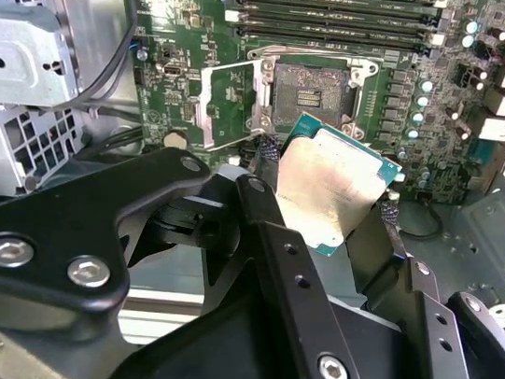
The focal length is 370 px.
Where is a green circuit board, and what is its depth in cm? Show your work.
Location: (192, 35)
Edge pixels: (139, 98), (482, 98)
Size in pixels = 482 − 139 = 343 px
Physical size ≈ 28.4 cm
Distance from the camera = focal length × physical size ÷ size in pixels = 370 × 28.4 ÷ 343 = 30.6 cm
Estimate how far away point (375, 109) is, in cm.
30.9
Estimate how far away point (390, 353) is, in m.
0.08
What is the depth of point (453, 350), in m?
0.08
